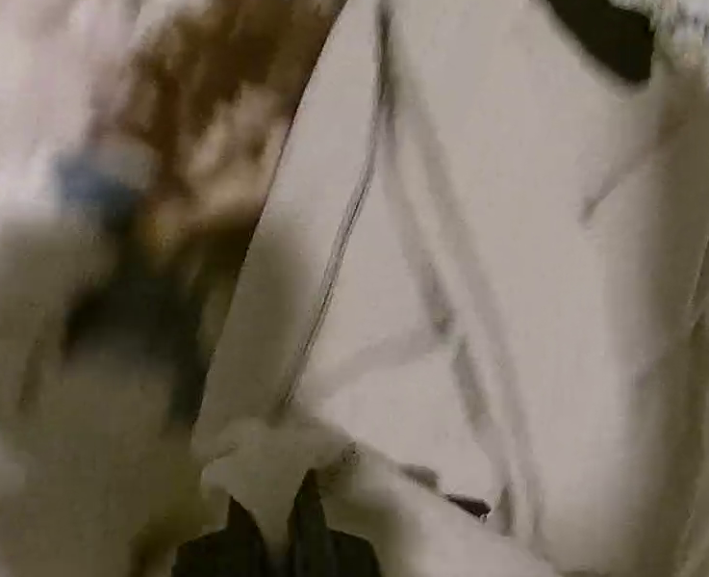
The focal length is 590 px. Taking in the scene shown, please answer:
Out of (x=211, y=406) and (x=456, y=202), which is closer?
(x=211, y=406)

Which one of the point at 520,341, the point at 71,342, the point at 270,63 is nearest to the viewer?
the point at 71,342

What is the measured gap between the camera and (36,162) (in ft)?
0.61

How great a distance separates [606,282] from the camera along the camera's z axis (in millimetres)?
326

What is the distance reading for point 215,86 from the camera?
0.22 meters

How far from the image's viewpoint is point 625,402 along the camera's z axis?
1.061ft

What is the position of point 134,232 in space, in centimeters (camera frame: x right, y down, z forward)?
(-7.9, -2.1, 20.1)

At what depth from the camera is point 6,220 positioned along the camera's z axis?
7.04 inches

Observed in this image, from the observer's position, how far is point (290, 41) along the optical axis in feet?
0.80

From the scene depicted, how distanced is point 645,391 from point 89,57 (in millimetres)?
350

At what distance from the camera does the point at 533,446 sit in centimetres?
28.6

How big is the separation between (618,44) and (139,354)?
38.6 centimetres

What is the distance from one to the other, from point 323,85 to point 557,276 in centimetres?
15.7

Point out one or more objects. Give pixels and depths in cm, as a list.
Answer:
- white garment (504, 218): 29.1 cm

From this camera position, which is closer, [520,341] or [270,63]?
[270,63]

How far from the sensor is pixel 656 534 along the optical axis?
0.33m

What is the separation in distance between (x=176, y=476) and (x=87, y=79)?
15.4cm

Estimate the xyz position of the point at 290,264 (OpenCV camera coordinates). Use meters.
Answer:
(-0.025, -0.010, 0.231)
